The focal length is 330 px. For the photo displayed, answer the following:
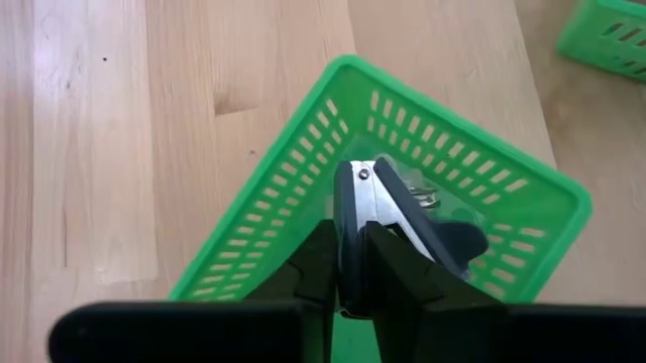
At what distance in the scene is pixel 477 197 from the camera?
163 millimetres

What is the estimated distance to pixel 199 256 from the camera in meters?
0.133

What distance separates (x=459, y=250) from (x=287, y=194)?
8.2 cm

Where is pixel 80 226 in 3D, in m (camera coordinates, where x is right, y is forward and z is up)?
(-0.160, 0.215, -0.030)

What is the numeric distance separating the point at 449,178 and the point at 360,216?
83 millimetres

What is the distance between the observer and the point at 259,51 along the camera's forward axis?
211 mm

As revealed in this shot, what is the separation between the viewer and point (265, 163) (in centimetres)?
13.4

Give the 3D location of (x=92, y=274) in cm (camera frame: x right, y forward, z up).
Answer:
(-14.7, 20.8, -6.0)

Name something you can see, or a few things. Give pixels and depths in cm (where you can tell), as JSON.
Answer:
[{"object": "grey-and-silver stapler", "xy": [389, 218], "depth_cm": 10.6}, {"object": "green mesh basket", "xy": [273, 227]}]

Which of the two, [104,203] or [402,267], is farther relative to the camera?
[104,203]

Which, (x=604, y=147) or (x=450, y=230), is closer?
(x=450, y=230)

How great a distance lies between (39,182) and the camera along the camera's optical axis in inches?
8.88

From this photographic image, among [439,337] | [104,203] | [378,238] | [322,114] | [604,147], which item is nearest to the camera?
[439,337]

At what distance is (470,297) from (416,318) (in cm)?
1.1

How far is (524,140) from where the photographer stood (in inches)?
6.94

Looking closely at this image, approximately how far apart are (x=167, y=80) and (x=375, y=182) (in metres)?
0.176

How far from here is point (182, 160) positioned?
209 millimetres

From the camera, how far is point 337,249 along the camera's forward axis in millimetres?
92
